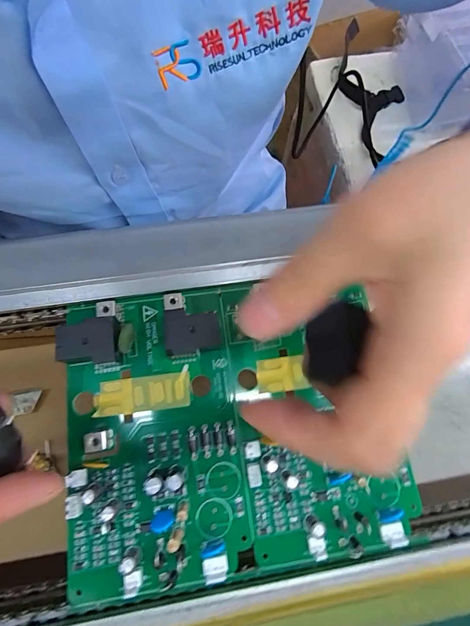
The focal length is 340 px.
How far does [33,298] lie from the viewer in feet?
0.681

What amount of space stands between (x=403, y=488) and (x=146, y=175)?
245 millimetres

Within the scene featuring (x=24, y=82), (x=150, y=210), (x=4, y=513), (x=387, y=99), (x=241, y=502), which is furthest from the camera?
(x=387, y=99)

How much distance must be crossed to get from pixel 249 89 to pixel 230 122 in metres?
0.020

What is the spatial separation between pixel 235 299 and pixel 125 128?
0.119m

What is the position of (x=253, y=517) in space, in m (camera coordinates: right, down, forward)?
(0.010, 0.112, 0.190)

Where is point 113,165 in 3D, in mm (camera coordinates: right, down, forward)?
(-74, -91, 204)

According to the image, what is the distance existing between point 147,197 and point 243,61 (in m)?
0.102

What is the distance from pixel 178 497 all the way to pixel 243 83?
0.762ft

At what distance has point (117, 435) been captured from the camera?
7.75 inches

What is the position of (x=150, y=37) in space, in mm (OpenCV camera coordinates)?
(-43, -140, 166)

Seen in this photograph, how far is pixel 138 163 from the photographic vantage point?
20.7 centimetres

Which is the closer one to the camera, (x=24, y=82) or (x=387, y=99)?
(x=24, y=82)

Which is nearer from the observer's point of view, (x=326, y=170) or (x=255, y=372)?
(x=255, y=372)

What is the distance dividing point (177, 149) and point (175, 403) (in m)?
0.154

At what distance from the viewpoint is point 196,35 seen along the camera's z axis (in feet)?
0.551

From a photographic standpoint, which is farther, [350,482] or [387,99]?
[387,99]

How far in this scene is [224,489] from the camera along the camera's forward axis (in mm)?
193

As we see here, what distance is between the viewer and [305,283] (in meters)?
0.114

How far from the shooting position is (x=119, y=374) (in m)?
0.206

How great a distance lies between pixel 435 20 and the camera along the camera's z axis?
46.2cm

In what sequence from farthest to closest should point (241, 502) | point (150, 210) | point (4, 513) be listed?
point (150, 210)
point (241, 502)
point (4, 513)

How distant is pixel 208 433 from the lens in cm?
19.8
